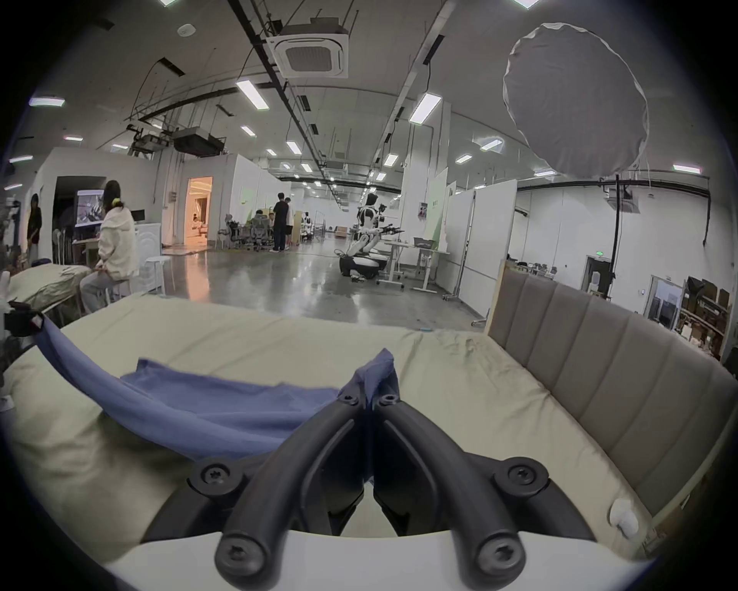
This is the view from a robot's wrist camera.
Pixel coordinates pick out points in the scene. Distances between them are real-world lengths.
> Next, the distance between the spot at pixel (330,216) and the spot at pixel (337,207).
around 0.42 m
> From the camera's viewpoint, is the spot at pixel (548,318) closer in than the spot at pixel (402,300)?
yes
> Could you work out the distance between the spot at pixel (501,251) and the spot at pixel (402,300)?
around 1.49 m
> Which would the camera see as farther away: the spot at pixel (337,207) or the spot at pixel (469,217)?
the spot at pixel (337,207)
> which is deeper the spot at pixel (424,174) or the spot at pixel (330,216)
the spot at pixel (330,216)
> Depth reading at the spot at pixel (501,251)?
around 2.24 m
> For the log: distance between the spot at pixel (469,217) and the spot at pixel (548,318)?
around 2.89 m
